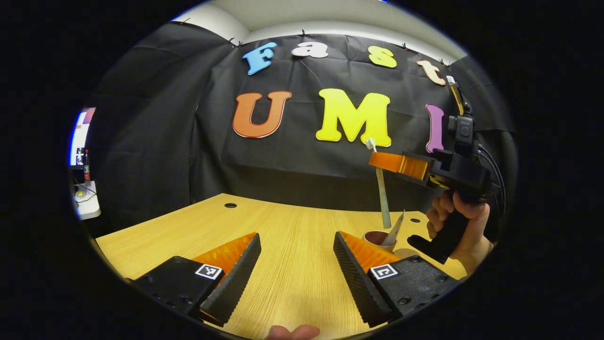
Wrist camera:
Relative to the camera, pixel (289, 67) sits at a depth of 24.0 in.
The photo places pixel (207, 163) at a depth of 25.1 in.
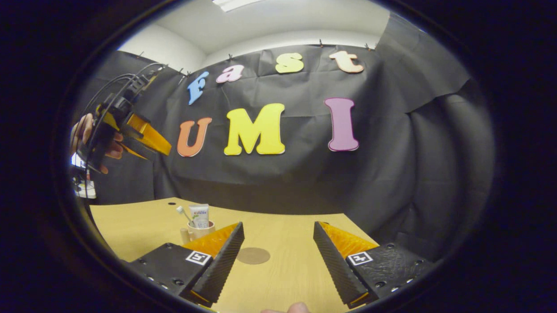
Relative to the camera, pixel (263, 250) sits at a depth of 13.5 in.
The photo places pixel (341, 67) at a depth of 27.5 in.
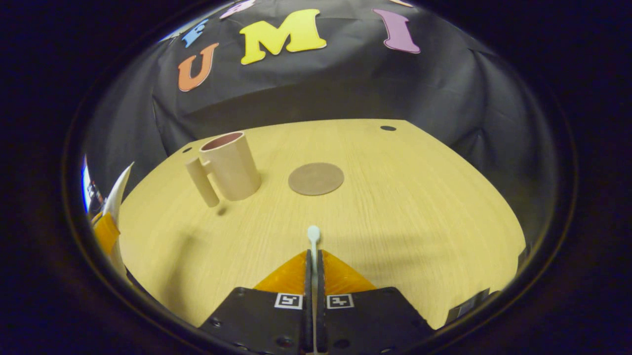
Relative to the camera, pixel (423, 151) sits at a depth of 12.8 in.
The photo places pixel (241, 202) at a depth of 9.0 in.
